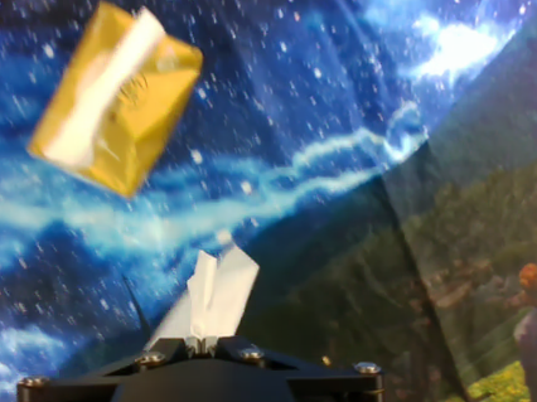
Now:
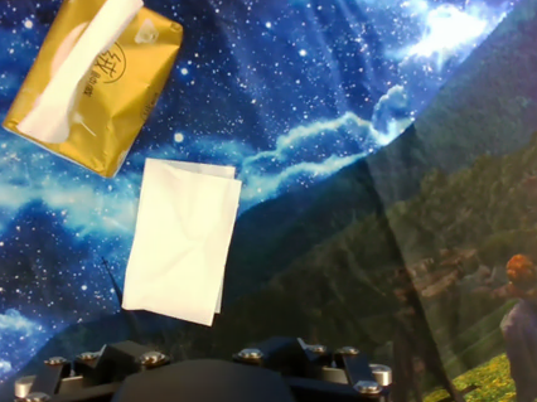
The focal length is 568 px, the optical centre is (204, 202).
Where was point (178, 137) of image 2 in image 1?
[196, 158]
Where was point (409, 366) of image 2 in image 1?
[425, 375]
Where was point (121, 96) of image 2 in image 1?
[144, 121]
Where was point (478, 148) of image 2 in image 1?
[490, 162]
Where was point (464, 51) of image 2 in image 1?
[475, 68]
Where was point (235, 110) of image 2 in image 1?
[252, 130]
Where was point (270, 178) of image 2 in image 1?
[287, 194]
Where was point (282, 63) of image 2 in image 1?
[299, 84]
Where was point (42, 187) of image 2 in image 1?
[63, 207]
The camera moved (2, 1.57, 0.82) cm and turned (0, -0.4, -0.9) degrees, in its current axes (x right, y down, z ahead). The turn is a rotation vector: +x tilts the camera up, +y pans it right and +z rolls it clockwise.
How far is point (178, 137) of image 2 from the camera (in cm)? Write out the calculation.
Match in image 1: (196, 158)
Lens distortion: small
Corrected for the turn = (196, 158) rotated by (0, 0.4, 0.9) degrees = (201, 158)
Disparity in x = 201 - 178 = 23 px
Pixels from centre = 201 - 204 = -3 px
Depth = (focal length * move right - pixels from centre * move ahead) / disparity = (568 * 2 - (-3) * 0.82) / 23 = (1136 - (-2.46)) / 23 = 1138.46 / 23 = 49.5 cm
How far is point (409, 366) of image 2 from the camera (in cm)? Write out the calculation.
Match in image 1: (425, 375)
Lens distortion: small
Corrected for the turn = (425, 375) rotated by (0, 0.4, 0.9) degrees = (427, 379)
Disparity in x = 427 - 409 = 18 px
Pixels from centre = 427 - 204 = 223 px
Depth = (focal length * move right - pixels from centre * move ahead) / disparity = (568 * 2 - 223 * 0.82) / 18 = (1136 - 182.86) / 18 = 953.14 / 18 = 53.0 cm
